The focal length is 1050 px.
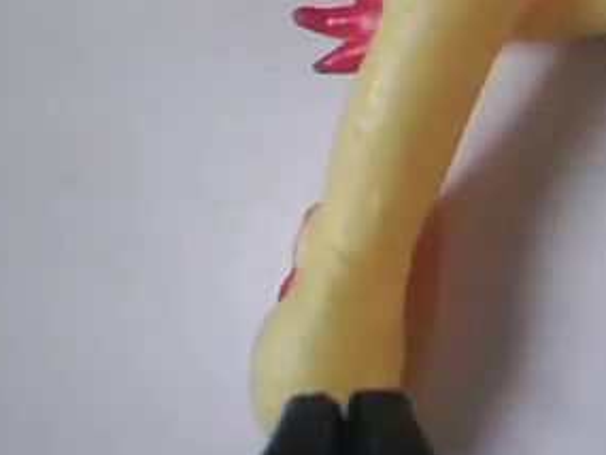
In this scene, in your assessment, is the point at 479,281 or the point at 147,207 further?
the point at 147,207

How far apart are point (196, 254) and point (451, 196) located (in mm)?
100

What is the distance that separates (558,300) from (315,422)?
0.138 m

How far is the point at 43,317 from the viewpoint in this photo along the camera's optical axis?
38.8 centimetres

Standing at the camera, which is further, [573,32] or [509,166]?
[509,166]

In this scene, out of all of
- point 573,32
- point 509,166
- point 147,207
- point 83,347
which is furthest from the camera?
point 83,347

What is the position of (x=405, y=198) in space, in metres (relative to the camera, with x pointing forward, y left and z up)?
(0.222, -0.022, 0.006)

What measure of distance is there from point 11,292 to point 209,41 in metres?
0.140

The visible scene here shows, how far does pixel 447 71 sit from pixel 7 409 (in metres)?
0.260

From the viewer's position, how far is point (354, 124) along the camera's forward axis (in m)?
0.223

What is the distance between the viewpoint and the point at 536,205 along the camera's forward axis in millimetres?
238

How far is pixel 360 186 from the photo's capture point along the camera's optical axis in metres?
0.222

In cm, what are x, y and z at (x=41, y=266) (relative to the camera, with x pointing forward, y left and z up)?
(39.1, 9.6, -1.4)

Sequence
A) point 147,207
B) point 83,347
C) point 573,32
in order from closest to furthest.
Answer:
point 573,32 < point 147,207 < point 83,347

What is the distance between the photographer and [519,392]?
0.786ft

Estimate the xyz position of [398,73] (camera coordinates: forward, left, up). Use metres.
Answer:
(0.211, -0.019, 0.031)

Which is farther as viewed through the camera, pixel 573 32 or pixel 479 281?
pixel 479 281

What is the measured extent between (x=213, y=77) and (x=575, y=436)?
0.159 m

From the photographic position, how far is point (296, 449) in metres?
0.102

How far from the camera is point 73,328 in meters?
0.374

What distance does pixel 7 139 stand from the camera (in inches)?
16.32

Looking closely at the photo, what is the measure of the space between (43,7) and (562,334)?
0.253 m

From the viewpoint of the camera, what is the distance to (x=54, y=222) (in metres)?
0.387
